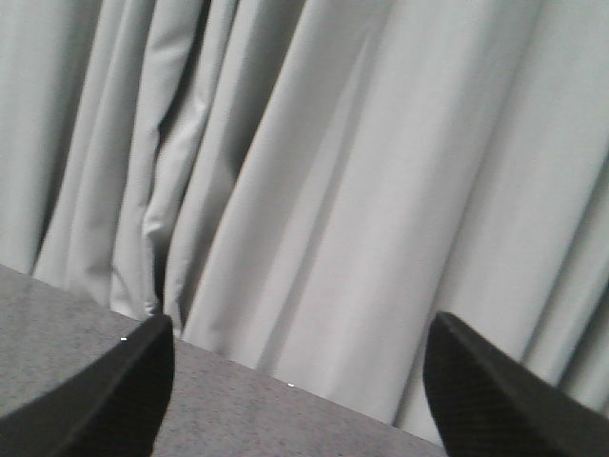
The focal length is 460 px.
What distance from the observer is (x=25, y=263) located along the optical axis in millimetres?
644

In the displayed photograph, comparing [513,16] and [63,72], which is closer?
[513,16]

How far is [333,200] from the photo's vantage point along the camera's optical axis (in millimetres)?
580

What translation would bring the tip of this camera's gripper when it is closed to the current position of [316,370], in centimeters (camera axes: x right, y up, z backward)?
(1.0, -16.5, -48.3)

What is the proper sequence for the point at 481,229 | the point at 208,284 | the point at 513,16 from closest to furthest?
1. the point at 513,16
2. the point at 481,229
3. the point at 208,284

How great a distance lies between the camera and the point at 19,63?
0.585 metres

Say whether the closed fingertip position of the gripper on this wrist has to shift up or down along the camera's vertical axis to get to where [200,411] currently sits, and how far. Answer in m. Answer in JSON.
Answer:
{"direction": "down", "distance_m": 0.172}

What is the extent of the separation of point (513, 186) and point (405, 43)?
19.9 centimetres

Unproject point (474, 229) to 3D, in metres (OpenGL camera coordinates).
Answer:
(0.195, -0.014, -0.549)

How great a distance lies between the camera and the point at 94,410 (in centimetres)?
7.4

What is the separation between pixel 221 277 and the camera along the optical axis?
23.05 inches

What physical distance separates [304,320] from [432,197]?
9.02 inches

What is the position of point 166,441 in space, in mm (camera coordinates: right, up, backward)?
(-133, -209, -440)

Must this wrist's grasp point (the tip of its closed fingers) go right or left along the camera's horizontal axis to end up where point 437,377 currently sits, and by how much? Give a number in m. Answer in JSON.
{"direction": "right", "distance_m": 0.030}

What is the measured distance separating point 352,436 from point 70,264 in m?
0.418

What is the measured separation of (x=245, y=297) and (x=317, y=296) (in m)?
0.094

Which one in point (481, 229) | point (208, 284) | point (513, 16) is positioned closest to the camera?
point (513, 16)

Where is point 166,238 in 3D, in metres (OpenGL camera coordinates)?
(-0.176, -0.026, -0.583)

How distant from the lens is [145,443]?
0.096m

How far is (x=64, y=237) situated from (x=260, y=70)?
0.339 metres

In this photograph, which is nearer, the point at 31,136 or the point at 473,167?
the point at 473,167

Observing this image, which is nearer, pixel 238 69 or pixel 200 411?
pixel 200 411

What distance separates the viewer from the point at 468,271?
557mm

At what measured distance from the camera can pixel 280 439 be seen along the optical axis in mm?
494

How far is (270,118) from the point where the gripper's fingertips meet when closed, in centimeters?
45.0

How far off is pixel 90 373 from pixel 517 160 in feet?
1.713

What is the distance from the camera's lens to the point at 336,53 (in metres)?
0.525
